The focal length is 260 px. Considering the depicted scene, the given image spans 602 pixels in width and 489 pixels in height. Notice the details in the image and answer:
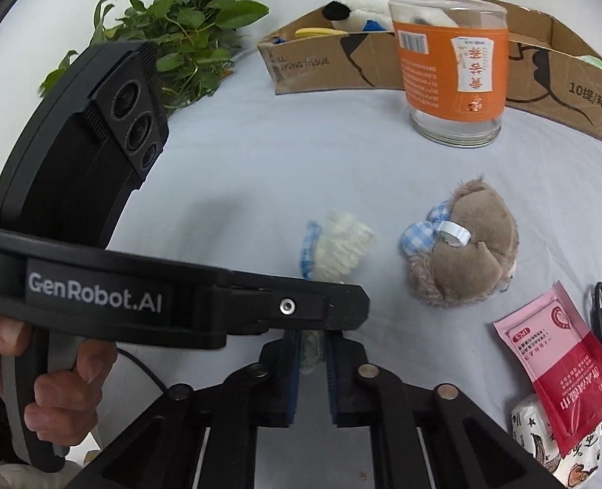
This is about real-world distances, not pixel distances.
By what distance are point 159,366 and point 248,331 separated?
14.3cm

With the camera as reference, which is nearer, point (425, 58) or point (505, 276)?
point (505, 276)

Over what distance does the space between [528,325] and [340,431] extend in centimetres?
10.7

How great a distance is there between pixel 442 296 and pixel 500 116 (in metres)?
0.148

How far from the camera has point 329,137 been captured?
21.5 cm

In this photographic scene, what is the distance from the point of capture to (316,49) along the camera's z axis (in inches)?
8.68

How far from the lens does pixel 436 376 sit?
3.90 inches

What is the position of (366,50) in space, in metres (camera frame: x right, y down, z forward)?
(0.061, -0.192, 0.197)

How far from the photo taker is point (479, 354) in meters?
0.095

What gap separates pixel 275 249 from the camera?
173mm

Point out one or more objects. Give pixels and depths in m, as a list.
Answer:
- brown plush toy (461, 254): 0.098 m

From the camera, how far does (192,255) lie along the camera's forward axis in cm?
20.3

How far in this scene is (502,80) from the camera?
107 millimetres

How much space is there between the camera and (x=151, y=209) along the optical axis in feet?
0.902

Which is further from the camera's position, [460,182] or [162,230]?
[162,230]

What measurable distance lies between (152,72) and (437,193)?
0.563 ft

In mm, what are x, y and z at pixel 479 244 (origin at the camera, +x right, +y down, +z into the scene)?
(76, 0, 92)

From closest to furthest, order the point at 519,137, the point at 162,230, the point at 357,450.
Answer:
the point at 357,450
the point at 519,137
the point at 162,230
